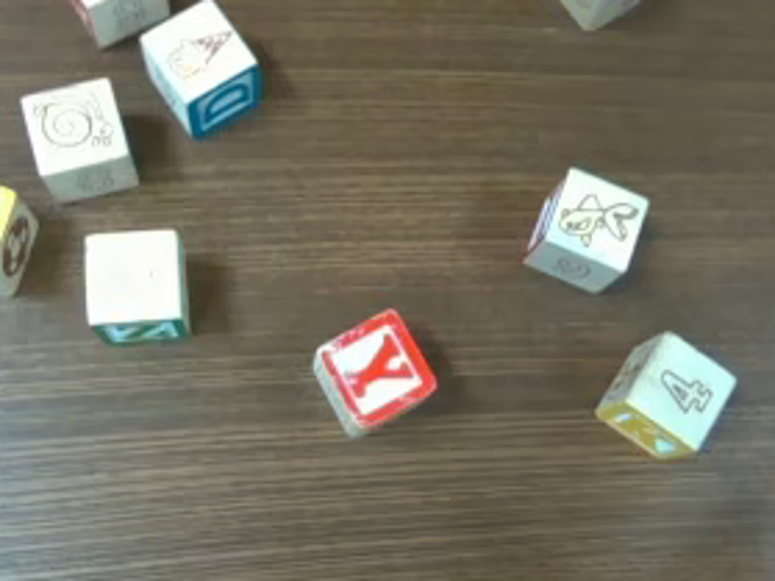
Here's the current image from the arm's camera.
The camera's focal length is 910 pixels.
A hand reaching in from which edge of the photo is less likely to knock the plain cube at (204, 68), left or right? right
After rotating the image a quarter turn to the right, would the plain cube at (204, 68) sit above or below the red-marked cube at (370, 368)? above
